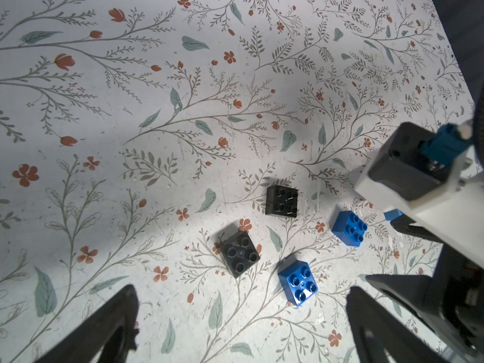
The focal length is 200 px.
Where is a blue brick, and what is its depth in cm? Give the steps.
Position in the image: (297, 280)
Endpoints: (283, 289), (312, 276)
Apparent size = sqrt((312 - 283)**2 + (289 - 276)**2) = 32 px
Physical size ~ 3.5 cm
Distance from the camera = focal length * physical size / apparent size = 200 * 3.5 / 32 = 21.9 cm
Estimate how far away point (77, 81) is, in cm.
19.4
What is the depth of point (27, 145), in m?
0.172
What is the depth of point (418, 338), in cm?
6.6
